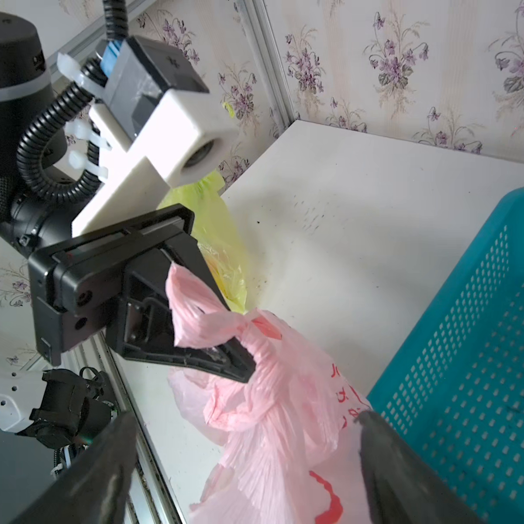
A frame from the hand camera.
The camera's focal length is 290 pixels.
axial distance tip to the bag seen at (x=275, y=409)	4 cm
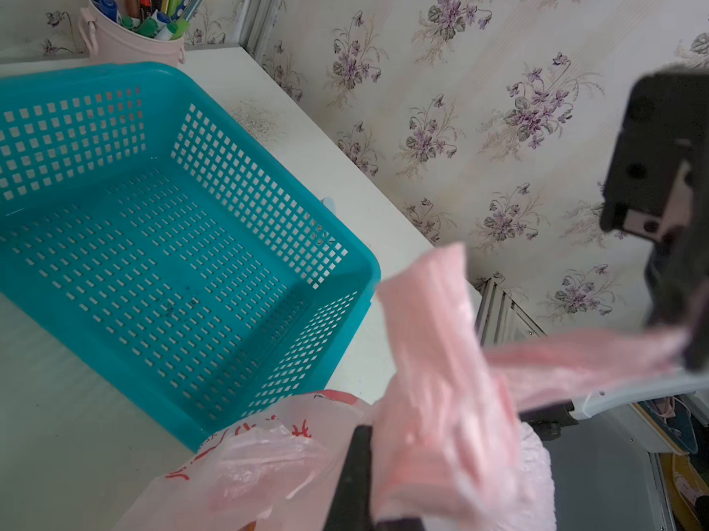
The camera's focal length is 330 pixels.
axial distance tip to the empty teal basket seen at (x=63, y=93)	27 cm
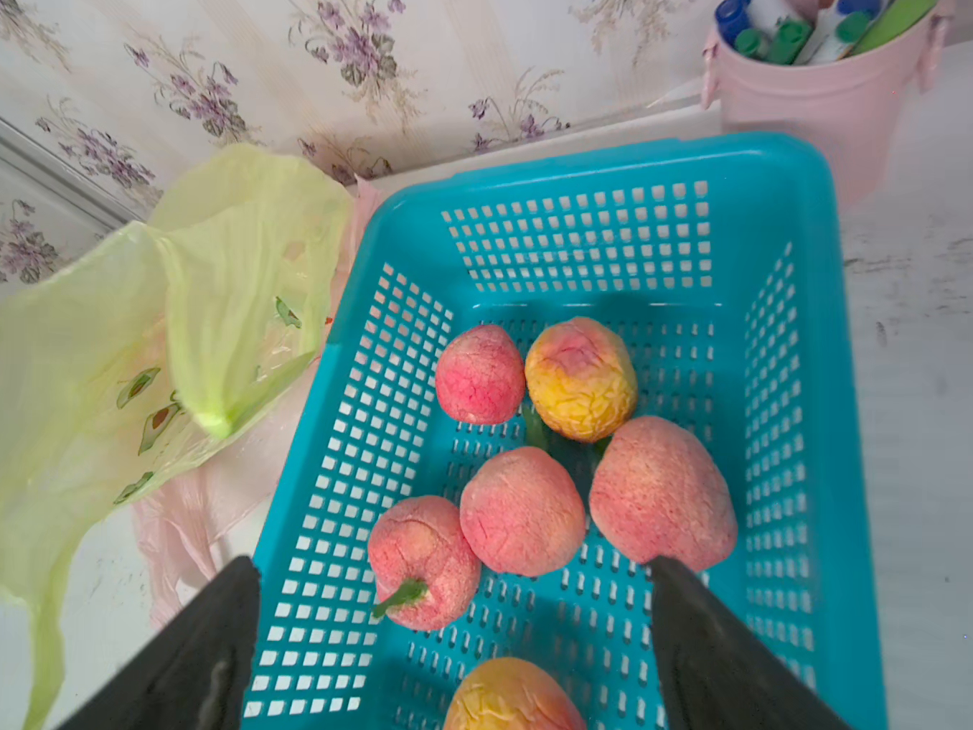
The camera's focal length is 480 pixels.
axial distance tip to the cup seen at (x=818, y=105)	20 cm
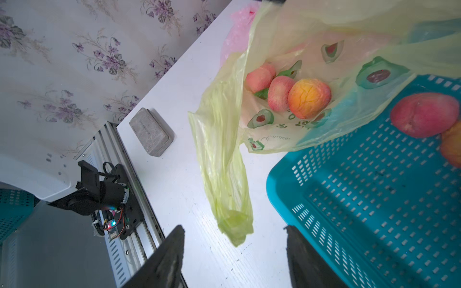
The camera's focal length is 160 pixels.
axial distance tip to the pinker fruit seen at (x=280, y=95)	23 cm
